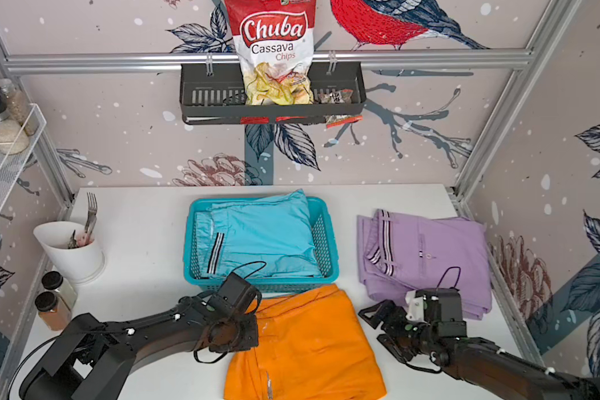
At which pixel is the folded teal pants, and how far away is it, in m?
(270, 235), 1.031 m
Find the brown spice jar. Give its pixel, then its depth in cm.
(54, 312), 91.5 cm
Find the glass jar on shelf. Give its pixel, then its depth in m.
(17, 106), 0.866 m
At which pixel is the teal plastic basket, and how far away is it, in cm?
(325, 243), 99.4 cm
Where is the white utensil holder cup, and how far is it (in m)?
(84, 263), 0.990 m
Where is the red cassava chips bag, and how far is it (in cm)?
(272, 29), 81.5 cm
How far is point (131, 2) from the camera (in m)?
0.88
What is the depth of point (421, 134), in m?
1.16
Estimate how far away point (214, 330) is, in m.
0.66
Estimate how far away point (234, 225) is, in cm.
104.6
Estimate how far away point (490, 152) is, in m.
1.14
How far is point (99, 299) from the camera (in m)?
1.01
